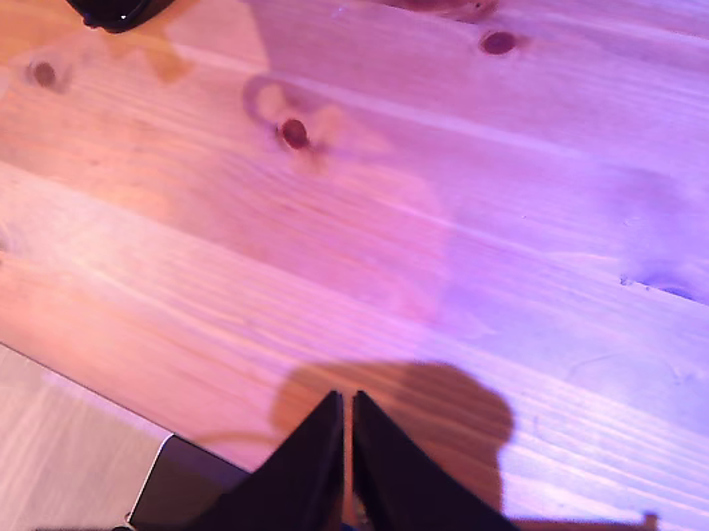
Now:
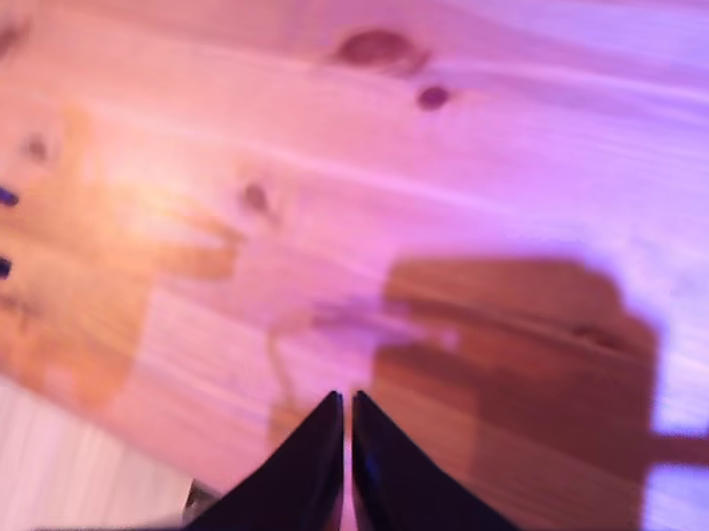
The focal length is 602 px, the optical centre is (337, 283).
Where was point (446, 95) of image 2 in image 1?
[513, 41]
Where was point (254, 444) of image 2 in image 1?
[269, 397]
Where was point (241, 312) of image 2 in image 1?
[266, 252]
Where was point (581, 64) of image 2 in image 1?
[654, 20]
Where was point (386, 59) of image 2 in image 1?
[449, 4]
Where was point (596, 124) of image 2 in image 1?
[669, 76]
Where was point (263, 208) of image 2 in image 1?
[302, 144]
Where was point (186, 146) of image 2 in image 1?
[219, 77]
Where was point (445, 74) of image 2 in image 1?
[512, 21]
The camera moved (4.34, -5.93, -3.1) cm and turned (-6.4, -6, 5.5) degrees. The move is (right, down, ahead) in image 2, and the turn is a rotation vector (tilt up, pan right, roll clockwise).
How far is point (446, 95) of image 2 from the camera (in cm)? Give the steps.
Match in image 1: (513, 41)
Lens distortion: small
Corrected for the turn = (513, 41) rotated by (6.4, 6, -5.5) degrees = (566, -73)
Parallax in y = -73 - 95 = -168 px
Pixels from centre = -73 - 283 = -356 px
Depth = (focal length × move down - pixels from centre × move ahead) / parallax = (602 × (-5.93) - (-356) × (-3.1)) / (-168) = (-3569.86 - 1103.6) / (-168) = -4673.46 / (-168) = 27.8 cm
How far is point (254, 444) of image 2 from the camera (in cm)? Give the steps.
Match in image 1: (269, 397)
Lens distortion: small
Corrected for the turn = (269, 397) rotated by (6.4, 6, -5.5) degrees = (341, 331)
Parallax in y = 331 - 444 = -113 px
Pixels from centre = 331 - 283 = 48 px
Depth = (focal length × move down - pixels from centre × move ahead) / parallax = (602 × (-5.93) - 48 × (-3.1)) / (-113) = (-3569.86 - (-148.8)) / (-113) = -3421.06 / (-113) = 30.3 cm
